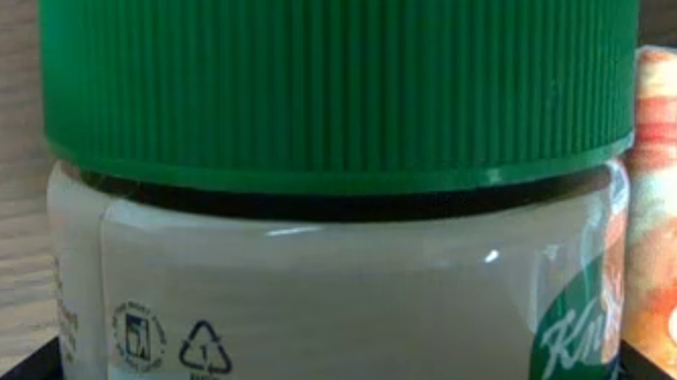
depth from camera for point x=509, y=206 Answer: 6.2 cm.
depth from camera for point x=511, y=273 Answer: 6.0 cm.
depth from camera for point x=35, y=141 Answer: 12.9 cm.
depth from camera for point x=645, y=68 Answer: 9.1 cm.
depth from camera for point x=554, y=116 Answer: 6.1 cm.
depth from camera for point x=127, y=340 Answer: 6.3 cm.
